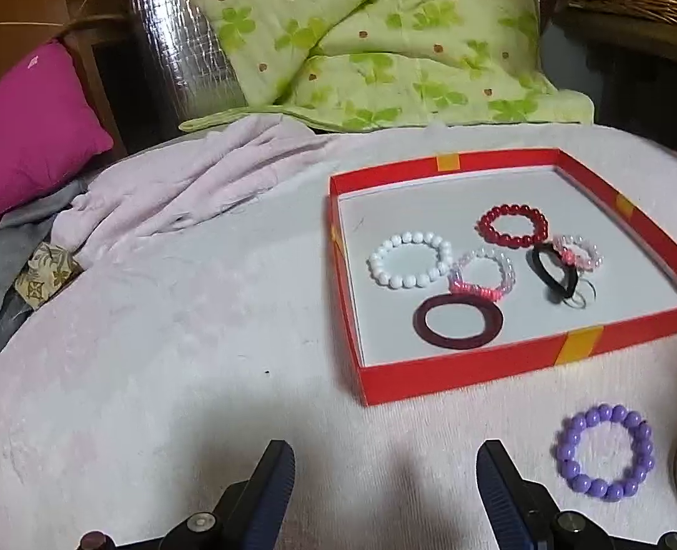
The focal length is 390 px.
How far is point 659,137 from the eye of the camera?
732mm

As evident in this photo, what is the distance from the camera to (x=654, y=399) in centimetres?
15.6

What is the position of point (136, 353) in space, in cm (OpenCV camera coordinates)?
(-17.0, 5.7, 28.4)

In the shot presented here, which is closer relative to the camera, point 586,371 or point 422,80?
point 586,371

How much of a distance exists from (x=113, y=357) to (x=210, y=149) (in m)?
0.343

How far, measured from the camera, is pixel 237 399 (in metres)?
0.225

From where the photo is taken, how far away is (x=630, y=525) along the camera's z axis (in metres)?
0.109

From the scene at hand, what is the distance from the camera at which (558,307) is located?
0.222 metres

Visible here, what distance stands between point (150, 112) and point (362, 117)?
0.607 m

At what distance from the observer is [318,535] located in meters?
0.149

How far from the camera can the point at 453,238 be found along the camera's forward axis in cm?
30.2

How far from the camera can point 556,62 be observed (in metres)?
0.817

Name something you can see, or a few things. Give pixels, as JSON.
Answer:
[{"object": "white beaded bracelet", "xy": [410, 262]}, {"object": "red beaded bracelet", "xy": [512, 225]}, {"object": "round purple beaded bracelet", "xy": [604, 452]}, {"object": "black hair tie", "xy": [551, 277]}, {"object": "dark maroon solid bangle", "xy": [457, 322]}]

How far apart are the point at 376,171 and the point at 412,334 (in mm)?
216

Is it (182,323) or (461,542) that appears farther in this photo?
(182,323)

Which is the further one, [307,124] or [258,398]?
[307,124]

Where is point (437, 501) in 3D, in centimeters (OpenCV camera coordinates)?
(4.5, 10.4, 15.1)

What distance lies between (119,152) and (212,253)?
618 mm
